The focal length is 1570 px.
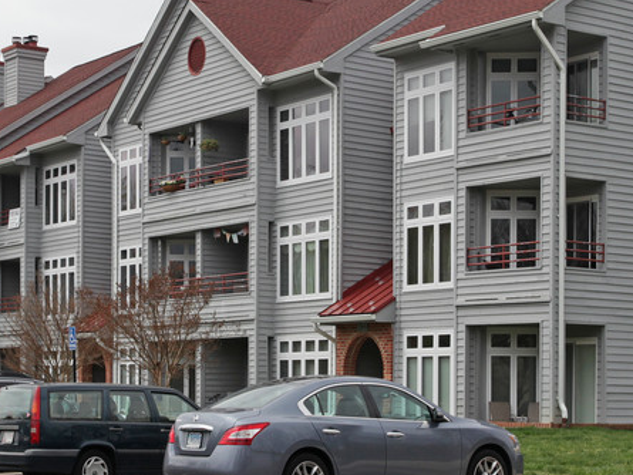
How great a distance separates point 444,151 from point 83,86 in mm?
23152

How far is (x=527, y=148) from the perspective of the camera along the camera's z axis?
31785mm

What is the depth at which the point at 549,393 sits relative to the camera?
3129cm

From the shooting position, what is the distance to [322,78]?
3625 centimetres

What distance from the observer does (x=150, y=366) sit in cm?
3827

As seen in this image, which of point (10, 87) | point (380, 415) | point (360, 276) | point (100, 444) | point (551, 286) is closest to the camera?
point (380, 415)

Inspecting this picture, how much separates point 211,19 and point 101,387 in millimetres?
20113

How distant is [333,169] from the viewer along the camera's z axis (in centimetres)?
3678

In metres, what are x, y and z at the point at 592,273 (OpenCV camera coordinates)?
(5.58, 0.73, 31.67)

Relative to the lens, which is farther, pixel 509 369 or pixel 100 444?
pixel 509 369

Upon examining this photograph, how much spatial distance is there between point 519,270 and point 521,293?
0.46 metres

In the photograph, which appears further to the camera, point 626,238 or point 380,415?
point 626,238

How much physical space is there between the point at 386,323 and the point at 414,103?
4968mm

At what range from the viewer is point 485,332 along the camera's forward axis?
3339cm

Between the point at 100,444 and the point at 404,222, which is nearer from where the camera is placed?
the point at 100,444

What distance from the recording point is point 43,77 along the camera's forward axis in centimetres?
5999

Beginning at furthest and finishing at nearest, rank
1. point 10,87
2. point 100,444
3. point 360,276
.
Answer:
point 10,87 > point 360,276 > point 100,444

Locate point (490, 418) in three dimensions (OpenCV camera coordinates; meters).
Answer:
(3.66, 3.82, 33.11)

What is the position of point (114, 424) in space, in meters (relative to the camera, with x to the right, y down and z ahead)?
(-2.72, 2.52, 21.25)

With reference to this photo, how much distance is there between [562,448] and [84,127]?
25553 millimetres

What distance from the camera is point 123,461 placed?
69.7 ft

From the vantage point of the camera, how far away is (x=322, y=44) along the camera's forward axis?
38185 millimetres

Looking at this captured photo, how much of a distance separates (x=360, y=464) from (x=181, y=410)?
5.72 meters
